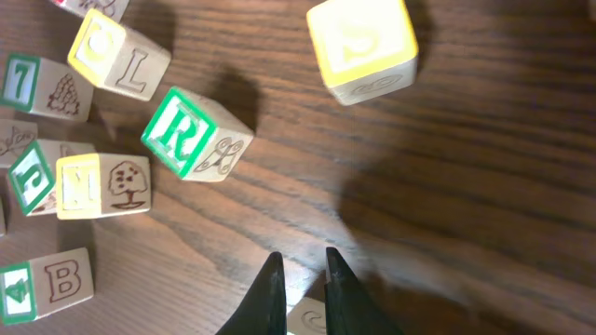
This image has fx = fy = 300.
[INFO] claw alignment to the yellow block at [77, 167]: left: 10.5 cm; up: 1.0 cm
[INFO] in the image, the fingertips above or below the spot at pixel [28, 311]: above
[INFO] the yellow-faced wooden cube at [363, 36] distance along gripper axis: 3.6 cm
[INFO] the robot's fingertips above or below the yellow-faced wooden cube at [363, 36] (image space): below
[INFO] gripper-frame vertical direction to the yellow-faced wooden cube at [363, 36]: up
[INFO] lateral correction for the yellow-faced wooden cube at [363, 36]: right
